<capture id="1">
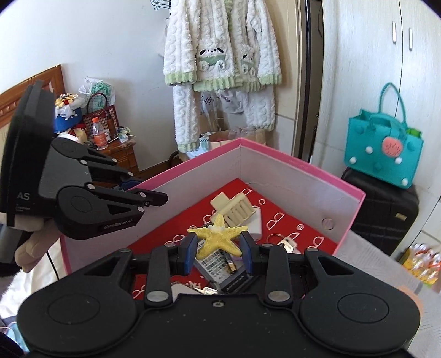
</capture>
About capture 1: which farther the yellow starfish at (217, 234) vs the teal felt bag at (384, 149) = teal felt bag
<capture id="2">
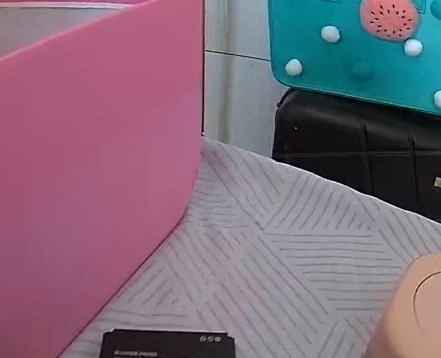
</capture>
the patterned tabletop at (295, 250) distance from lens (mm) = 234
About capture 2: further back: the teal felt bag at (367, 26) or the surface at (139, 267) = teal felt bag at (367, 26)
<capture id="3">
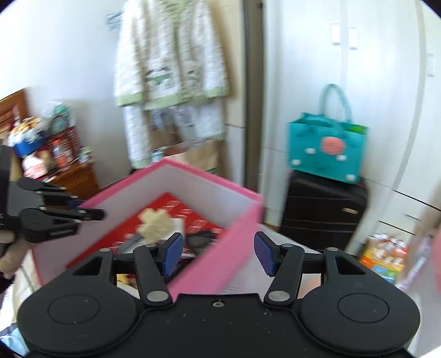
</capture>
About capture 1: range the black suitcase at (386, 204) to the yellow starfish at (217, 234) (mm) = 763
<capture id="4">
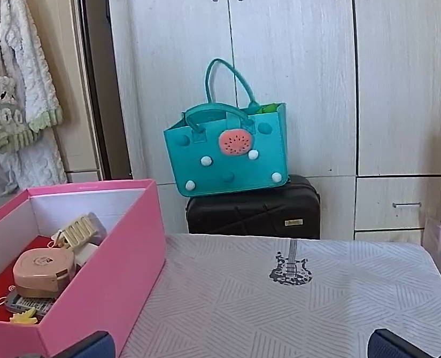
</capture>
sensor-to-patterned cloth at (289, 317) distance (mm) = 398
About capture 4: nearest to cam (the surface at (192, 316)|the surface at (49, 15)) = surface at (192, 316)
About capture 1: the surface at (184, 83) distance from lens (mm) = 798
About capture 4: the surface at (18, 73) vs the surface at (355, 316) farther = surface at (18, 73)
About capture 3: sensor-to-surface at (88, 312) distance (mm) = 42
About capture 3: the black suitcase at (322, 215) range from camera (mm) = 775
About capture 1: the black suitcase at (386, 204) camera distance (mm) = 573
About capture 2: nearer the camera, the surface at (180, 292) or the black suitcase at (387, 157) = surface at (180, 292)
